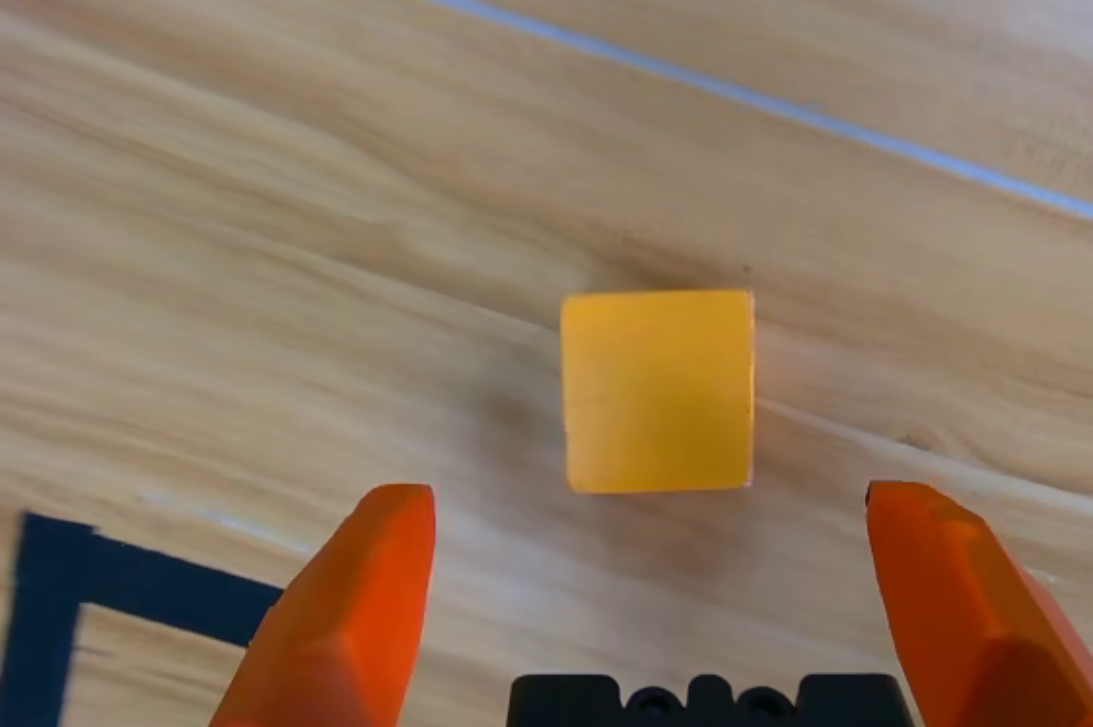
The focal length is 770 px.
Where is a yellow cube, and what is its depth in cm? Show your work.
Location: (658, 364)
Edges: (656, 292), (662, 490)
Size in the image = √((662 − 656)² + (490 − 292)²) = 198 px
Actual size ≈ 4.0 cm
Distance = focal length × actual size ÷ size in the image = 770 × 4.0 ÷ 198 = 15.6 cm
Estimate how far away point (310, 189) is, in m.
0.19
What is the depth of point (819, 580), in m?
0.20
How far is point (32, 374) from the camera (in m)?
0.20
